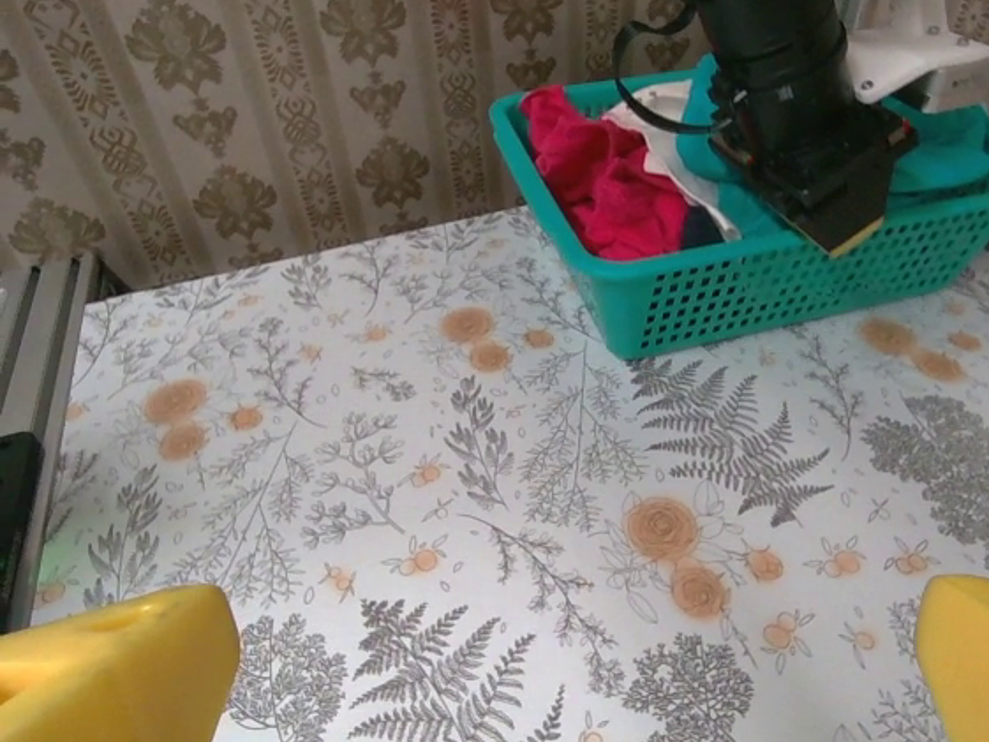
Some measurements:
Hey, if the robot just pushed the gripper straight forward, would it end up more than 1.4 cm off from the red t-shirt at <600, 177>?
A: No
B: Yes

B

Right or left — which way should the gripper go to line up with the white t-shirt at <663, 138>?
A: right
B: left

A

If the gripper travels 60 cm the way it's pointing, do its fingertips stop short of the point level with the red t-shirt at <600, 177>?
A: No
B: Yes

A

